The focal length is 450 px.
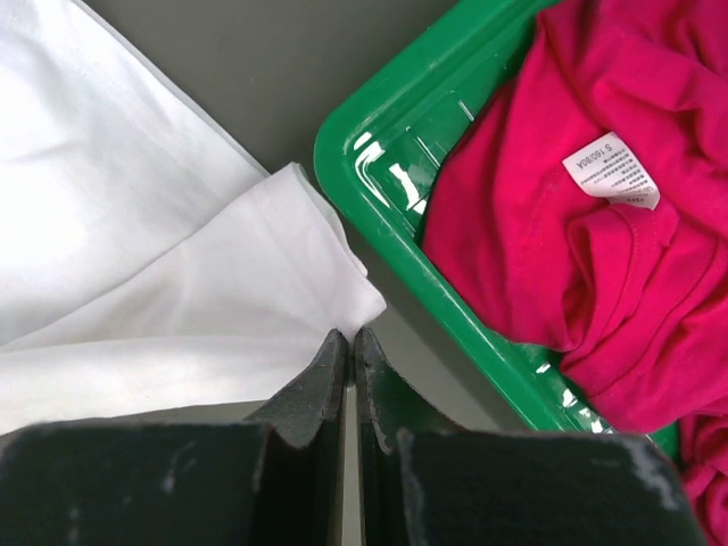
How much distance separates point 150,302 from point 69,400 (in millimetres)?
46

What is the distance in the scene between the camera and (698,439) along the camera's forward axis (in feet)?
0.782

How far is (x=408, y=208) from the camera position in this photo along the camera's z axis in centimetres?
20.9

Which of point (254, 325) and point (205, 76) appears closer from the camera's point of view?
point (254, 325)

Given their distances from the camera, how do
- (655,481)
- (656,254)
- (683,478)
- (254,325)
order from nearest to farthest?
(655,481), (254,325), (656,254), (683,478)

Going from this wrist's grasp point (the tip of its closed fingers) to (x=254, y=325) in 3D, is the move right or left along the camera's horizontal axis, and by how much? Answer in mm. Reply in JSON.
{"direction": "left", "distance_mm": 37}

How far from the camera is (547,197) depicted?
0.198 m

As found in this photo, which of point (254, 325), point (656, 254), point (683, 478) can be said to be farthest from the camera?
point (683, 478)

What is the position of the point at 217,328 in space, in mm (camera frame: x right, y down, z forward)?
(-55, 19, 169)

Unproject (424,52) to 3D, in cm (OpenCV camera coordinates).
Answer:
(1.9, -7.1, 14.1)

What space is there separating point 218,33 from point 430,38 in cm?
9.9

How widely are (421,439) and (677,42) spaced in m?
0.232

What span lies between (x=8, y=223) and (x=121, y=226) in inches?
1.82

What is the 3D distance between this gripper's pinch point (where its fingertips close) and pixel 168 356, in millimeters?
70

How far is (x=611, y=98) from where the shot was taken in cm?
18.3

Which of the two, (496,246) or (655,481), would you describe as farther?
(496,246)

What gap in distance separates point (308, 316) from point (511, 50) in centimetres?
15.1

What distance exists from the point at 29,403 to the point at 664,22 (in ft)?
0.983

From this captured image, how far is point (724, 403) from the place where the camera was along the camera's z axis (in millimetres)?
228

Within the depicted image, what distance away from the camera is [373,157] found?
0.667 ft

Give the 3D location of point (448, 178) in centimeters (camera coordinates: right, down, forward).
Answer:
(3.8, -4.5, 20.1)

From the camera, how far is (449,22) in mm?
140

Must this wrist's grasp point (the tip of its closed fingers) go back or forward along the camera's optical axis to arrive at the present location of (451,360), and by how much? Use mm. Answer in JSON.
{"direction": "forward", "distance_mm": 78}

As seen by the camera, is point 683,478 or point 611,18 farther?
point 683,478

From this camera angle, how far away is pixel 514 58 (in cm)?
20.1

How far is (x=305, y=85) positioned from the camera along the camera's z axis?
0.195 metres

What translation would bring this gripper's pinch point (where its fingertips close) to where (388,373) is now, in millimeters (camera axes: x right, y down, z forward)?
(9, 2, -47)
